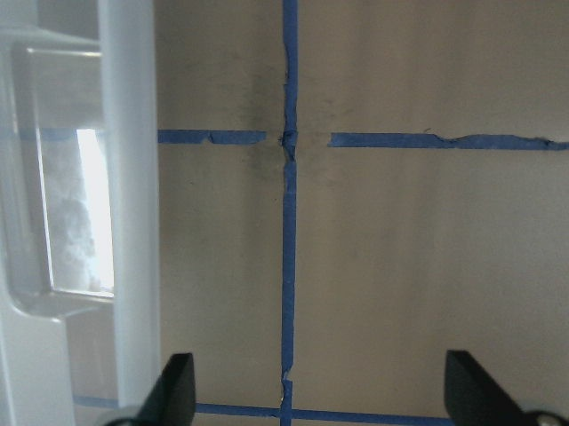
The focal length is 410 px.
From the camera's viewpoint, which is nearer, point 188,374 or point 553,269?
point 188,374

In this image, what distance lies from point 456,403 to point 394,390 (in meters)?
0.232

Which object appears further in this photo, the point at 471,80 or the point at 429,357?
the point at 429,357

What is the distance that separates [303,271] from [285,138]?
105mm

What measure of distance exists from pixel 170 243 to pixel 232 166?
0.082 metres

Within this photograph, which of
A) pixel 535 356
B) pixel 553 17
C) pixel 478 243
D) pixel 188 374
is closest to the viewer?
pixel 188 374

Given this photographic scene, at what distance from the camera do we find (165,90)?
29.4cm

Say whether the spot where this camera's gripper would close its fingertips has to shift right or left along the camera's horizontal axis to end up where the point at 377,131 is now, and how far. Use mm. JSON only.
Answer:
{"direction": "right", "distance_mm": 51}

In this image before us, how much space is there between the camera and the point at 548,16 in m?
0.262

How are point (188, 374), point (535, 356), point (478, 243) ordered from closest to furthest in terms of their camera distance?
1. point (188, 374)
2. point (478, 243)
3. point (535, 356)

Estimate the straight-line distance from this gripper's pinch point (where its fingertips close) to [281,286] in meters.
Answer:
0.170

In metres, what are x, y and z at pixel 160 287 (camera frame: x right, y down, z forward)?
(-0.106, 0.064, 0.337)

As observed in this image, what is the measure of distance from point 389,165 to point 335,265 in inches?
3.44

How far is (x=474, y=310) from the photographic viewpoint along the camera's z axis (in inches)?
12.68

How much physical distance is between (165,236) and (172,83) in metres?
0.116

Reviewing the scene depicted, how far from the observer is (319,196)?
306mm

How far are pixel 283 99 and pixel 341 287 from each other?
0.496 ft

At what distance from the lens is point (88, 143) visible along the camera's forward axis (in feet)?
1.005

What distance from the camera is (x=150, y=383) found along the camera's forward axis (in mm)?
363

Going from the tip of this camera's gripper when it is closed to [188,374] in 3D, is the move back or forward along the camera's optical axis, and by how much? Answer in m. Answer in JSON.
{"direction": "back", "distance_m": 0.022}

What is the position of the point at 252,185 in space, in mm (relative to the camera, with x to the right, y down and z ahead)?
(-28, -19, 308)

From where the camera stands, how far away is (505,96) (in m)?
0.277

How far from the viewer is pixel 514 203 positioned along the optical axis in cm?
29.7

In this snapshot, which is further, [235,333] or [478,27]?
[235,333]

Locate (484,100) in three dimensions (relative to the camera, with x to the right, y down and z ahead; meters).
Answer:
(0.133, -0.075, 0.279)

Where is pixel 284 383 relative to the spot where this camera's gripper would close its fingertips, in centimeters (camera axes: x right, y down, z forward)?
(-1.5, 9.0, 19.4)

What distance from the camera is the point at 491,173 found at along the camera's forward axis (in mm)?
292
